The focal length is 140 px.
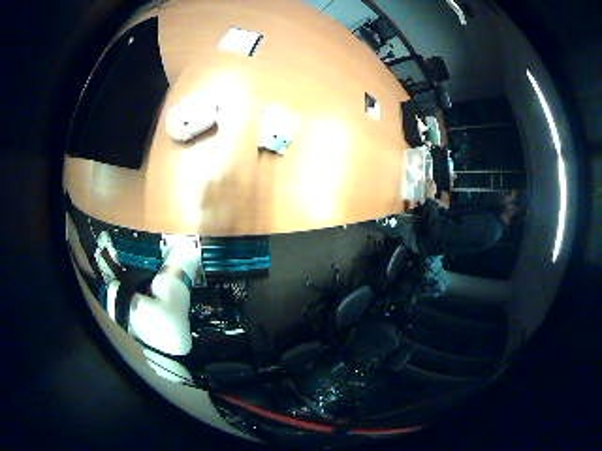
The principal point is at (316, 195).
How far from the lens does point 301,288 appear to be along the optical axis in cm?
135.0

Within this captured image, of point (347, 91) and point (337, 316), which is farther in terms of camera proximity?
point (337, 316)

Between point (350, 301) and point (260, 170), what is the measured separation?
4.462ft

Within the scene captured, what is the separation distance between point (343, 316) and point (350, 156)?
1378 mm

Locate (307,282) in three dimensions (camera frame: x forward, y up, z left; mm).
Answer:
(1375, -1003, 121)

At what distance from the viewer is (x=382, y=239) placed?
2.185 meters

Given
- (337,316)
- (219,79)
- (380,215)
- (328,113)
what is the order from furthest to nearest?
(337,316) → (380,215) → (328,113) → (219,79)

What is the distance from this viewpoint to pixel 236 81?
1.108 ft

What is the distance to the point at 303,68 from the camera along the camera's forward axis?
0.478 meters

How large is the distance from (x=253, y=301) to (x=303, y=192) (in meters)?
1.297

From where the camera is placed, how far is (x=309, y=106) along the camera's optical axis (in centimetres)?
50.7

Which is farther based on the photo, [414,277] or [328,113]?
[414,277]

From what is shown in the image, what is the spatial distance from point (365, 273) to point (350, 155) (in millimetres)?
2150

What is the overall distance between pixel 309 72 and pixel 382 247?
2494 mm

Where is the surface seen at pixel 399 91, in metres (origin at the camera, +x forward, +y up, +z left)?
(1.098, 1.018, -0.821)

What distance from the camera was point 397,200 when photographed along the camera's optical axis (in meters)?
0.997

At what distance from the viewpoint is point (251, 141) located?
0.392 meters

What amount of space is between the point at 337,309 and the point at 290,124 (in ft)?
4.594

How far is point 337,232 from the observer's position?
1609mm

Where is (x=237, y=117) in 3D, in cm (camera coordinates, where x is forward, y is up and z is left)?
(36.0, 22.6, 24.6)

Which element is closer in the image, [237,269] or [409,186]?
[237,269]

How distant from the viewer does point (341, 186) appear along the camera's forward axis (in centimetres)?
62.2

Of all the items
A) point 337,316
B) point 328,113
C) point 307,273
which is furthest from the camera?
point 307,273
